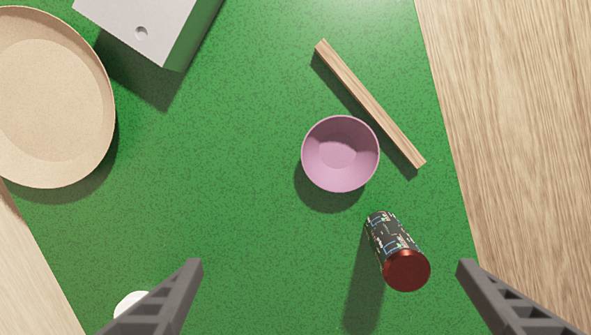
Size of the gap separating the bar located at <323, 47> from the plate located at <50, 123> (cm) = 28.6 centimeters
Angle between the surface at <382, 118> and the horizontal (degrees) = 1°
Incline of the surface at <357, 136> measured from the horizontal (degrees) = 51°
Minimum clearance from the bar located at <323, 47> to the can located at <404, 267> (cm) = 7.7 centimeters
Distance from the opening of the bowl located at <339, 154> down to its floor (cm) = 3.8 centimeters
